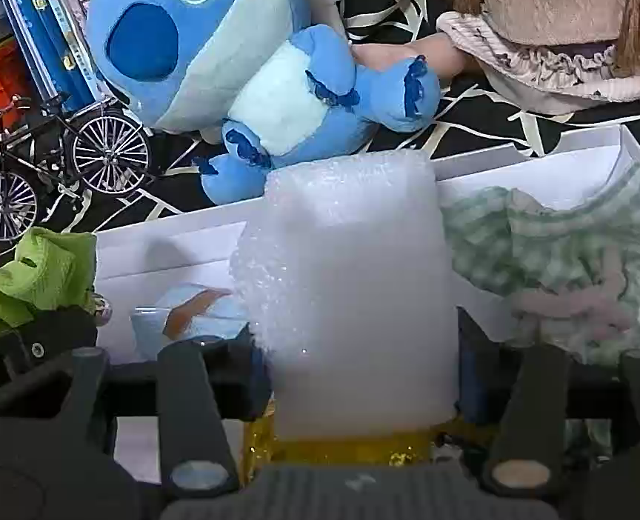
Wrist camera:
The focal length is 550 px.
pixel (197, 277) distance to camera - 0.273 m.
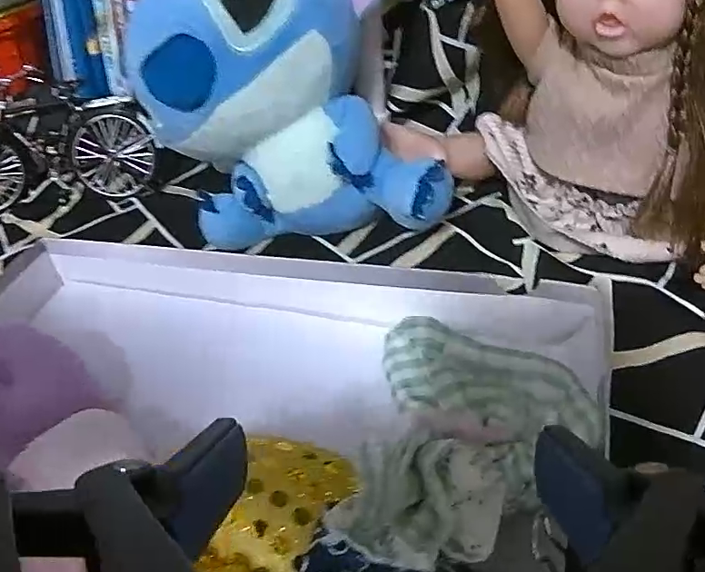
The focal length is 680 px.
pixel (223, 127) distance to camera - 0.356 m.
